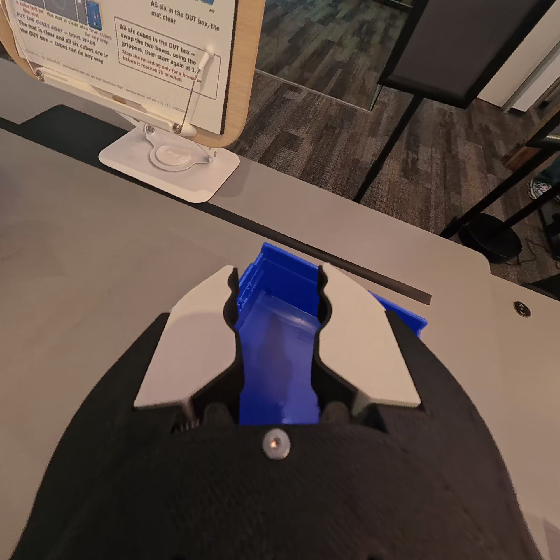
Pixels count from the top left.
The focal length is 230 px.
Tell me the distance between the surface at column 555, row 295 and the surface at column 418, row 91. Roughly is fine. Answer in a sentence.
Answer:
I'd say 26 inches.
Does the gap between the lens and the surface at column 491, row 24 exceed 10 inches?
Answer:
Yes.
In terms of distance from the camera, does the surface at column 323, row 199 exceed the surface at column 418, row 91?
Answer:
No.
From the camera, how far is the surface at column 90, row 88? Roughly is fine. Tell me briefly.
Answer:
12 inches, roughly.
From where the camera stands, is the surface at column 555, row 295 or the surface at column 34, row 191 closer? Tell me briefly.
Answer:
The surface at column 34, row 191, it seems.
